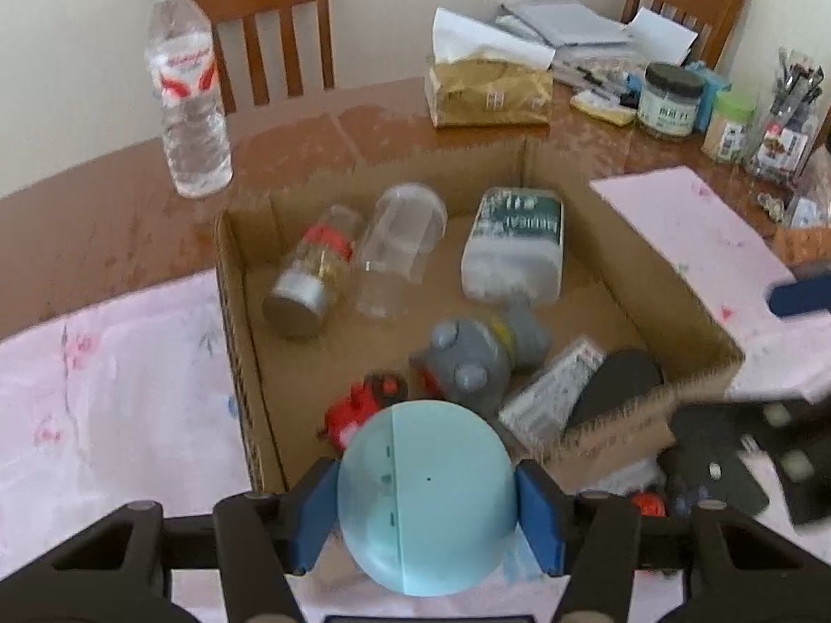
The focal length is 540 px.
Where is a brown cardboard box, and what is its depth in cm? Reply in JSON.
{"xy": [621, 296], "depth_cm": 34.8}
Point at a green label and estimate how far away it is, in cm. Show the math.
Position in the image: (508, 211)
Endpoints: (478, 210), (561, 219)
Size in the image = sqrt((561 - 478)^2 + (219 - 210)^2) = 83 px
Actual size ≈ 5.7 cm
Distance = focal length * actual size / size in the image = 540 * 5.7 / 83 = 37.1 cm
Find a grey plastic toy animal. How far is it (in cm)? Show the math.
Position in the image: (469, 361)
Endpoints: (448, 320), (510, 379)
Size in the image = sqrt((510 - 448)^2 + (379 - 320)^2) = 86 px
Actual size ≈ 4.6 cm
Distance = focal length * actual size / size in the image = 540 * 4.6 / 86 = 28.9 cm
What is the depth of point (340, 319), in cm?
35.0
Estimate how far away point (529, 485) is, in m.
0.13
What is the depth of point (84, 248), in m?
0.43
